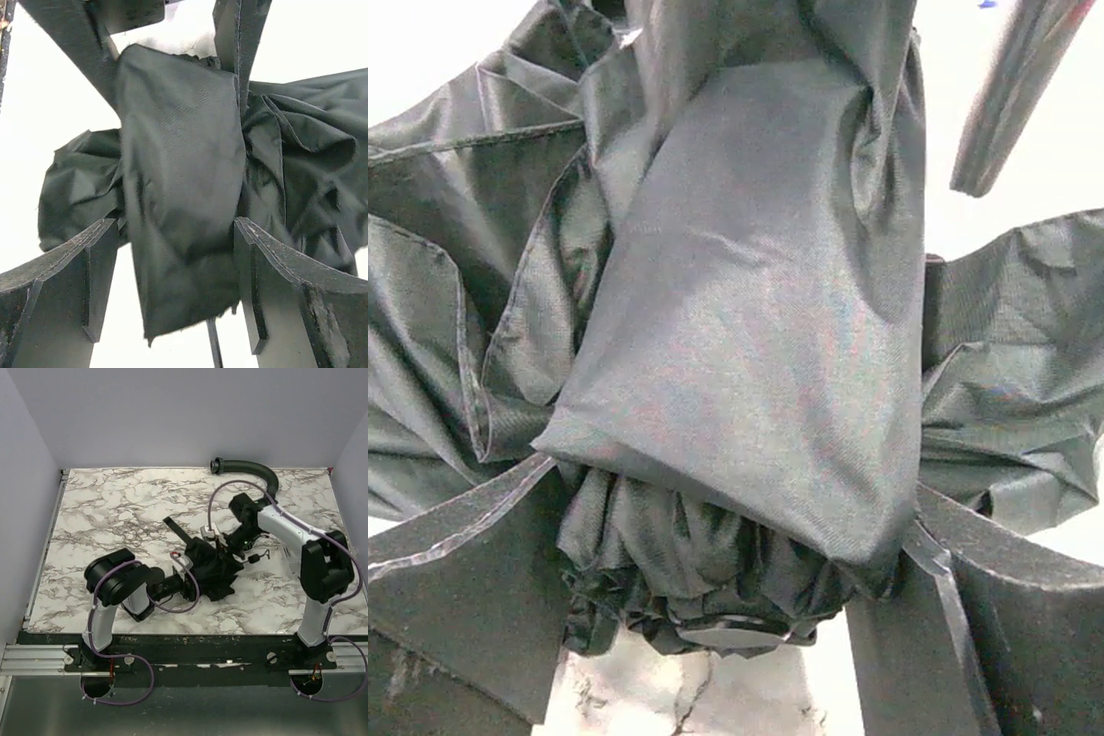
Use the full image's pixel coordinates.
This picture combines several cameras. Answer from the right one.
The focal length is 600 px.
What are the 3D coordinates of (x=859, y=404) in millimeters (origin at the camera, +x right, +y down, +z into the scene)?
(17, 5, 84)

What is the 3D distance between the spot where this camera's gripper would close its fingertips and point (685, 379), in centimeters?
6.3

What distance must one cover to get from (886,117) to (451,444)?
0.107 m

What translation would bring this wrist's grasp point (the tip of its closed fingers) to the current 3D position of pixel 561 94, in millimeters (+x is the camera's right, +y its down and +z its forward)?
(-40, -93, 9)

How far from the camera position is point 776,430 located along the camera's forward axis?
0.274ft

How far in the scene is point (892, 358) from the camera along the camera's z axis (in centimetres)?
8.7

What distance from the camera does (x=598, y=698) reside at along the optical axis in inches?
4.93

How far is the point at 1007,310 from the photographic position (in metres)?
0.133

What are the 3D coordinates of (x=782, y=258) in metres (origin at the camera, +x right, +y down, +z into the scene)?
(0.007, -0.017, 0.094)

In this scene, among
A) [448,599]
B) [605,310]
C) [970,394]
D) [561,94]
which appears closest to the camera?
[448,599]

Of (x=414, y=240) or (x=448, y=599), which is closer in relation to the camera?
(x=448, y=599)

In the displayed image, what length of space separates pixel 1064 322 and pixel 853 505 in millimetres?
84

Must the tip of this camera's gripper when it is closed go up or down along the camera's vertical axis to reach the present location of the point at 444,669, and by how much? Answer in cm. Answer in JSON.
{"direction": "down", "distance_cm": 1.8}

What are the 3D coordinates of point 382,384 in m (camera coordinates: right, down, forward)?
(-0.072, 0.003, 0.122)

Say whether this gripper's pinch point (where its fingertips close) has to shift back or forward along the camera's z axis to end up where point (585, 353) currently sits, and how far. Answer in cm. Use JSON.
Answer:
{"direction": "back", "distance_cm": 4.6}

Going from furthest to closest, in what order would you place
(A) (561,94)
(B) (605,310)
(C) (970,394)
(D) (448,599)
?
1. (A) (561,94)
2. (C) (970,394)
3. (B) (605,310)
4. (D) (448,599)

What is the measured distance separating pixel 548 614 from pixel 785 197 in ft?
0.293

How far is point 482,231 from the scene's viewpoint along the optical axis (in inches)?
5.19

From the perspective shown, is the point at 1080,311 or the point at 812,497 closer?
the point at 812,497

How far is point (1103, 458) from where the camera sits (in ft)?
0.652

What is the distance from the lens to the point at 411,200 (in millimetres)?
128

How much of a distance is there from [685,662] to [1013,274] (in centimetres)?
11.3

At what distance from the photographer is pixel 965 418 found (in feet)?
0.440

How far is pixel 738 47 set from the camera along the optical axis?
11.7cm

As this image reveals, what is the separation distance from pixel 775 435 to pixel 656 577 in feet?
0.115

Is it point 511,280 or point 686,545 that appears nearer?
point 686,545

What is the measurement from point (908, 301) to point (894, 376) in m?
0.014
